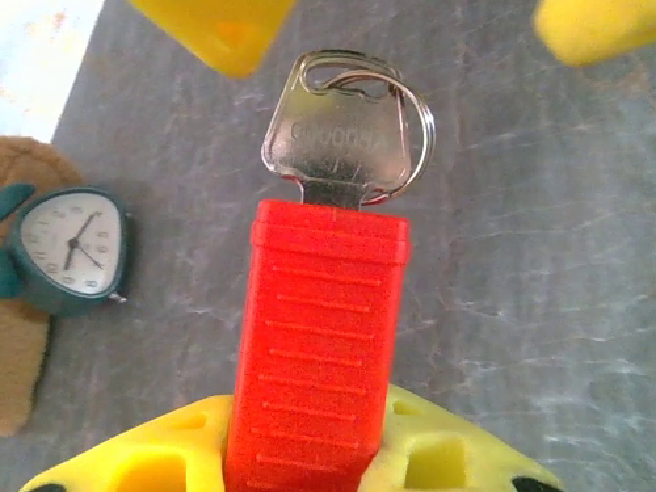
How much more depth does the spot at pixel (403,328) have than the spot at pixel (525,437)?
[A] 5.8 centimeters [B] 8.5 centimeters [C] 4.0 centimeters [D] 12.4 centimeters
C
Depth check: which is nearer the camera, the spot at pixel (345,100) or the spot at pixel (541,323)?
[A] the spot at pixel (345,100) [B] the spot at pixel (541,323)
A
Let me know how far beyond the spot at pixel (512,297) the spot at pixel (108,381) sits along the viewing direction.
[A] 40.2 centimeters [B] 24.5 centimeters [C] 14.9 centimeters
C
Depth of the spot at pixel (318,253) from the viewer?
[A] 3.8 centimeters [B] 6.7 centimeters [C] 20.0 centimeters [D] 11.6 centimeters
B
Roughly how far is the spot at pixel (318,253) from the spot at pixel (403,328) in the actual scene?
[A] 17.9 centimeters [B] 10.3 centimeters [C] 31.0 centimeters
A
